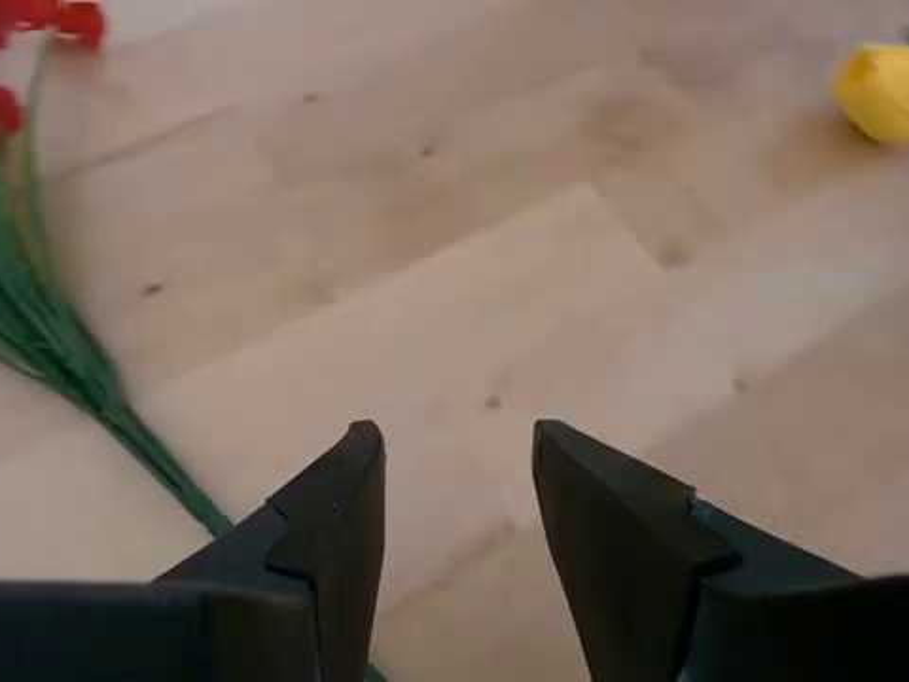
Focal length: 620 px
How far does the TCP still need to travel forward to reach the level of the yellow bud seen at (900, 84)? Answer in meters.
approximately 0.149 meters
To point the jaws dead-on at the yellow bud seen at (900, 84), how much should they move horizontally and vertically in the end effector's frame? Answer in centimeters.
17.5 centimeters right and 7.0 centimeters up
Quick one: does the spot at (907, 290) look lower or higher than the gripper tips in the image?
higher
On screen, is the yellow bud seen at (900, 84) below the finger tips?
no
